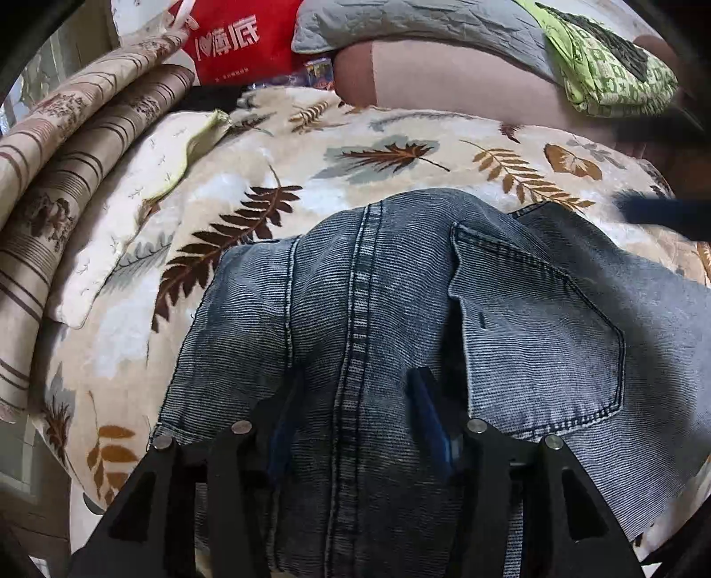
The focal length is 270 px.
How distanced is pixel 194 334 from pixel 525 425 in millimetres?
162

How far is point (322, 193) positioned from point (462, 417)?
230 mm

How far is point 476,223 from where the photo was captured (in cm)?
13.3

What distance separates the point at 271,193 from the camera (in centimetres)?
25.3

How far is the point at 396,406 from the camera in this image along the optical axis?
0.095m

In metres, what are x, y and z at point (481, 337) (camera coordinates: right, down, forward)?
(0.055, 0.014, 0.109)

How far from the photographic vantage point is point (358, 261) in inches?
4.65

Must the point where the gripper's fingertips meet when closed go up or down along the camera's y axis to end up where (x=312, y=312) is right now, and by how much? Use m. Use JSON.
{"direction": "up", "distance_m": 0.032}

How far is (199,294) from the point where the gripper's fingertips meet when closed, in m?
0.123

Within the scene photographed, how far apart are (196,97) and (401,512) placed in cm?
73.6

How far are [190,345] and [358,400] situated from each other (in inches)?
3.59

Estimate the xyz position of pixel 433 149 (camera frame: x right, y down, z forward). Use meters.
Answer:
(0.100, -0.198, 0.295)

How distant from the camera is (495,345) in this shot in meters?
0.107

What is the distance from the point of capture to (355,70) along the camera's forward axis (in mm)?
433

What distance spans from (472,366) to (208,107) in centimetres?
67.0

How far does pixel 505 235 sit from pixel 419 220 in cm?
5.2

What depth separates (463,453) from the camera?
64mm

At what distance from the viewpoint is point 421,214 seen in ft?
0.436

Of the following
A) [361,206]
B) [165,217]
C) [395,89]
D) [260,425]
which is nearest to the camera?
[260,425]

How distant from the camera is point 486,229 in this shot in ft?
0.435

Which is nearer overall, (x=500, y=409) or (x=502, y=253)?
(x=500, y=409)

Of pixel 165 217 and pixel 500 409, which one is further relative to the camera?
pixel 165 217

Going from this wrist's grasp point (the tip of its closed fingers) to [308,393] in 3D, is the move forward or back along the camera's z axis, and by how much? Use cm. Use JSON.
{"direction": "back", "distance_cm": 2.9}

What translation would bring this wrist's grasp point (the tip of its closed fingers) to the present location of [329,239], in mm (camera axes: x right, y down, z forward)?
(-12, -67, 1)

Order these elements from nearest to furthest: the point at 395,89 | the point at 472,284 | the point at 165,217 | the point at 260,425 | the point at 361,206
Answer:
the point at 260,425 → the point at 472,284 → the point at 361,206 → the point at 165,217 → the point at 395,89

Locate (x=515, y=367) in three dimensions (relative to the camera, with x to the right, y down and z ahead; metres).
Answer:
(0.070, 0.027, 0.102)

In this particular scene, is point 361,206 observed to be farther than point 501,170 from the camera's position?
No
